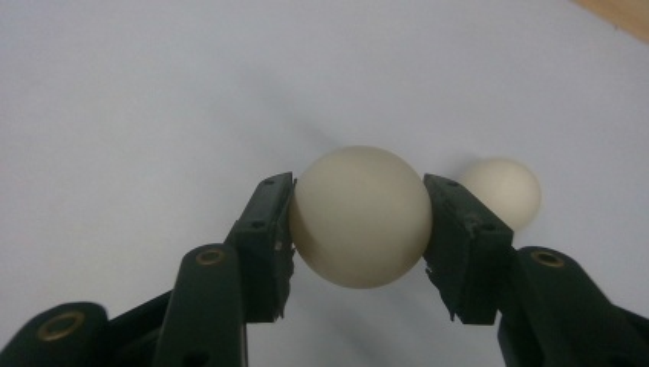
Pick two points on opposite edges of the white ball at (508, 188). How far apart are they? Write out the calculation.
Real span: about 3.6 cm
Opposite edges: (479, 162), (535, 213)
Span in the image = sqrt((535 - 479)^2 + (213 - 162)^2) = 76 px
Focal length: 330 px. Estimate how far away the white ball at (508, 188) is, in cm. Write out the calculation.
Depth = focal length * real span / span in the image = 330 * 3.6 / 76 = 15.6 cm
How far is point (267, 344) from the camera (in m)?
0.158
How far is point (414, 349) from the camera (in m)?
0.163
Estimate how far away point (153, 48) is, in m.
0.210
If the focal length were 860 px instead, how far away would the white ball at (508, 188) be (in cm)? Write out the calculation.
Depth = focal length * real span / span in the image = 860 * 3.6 / 76 = 40.7 cm
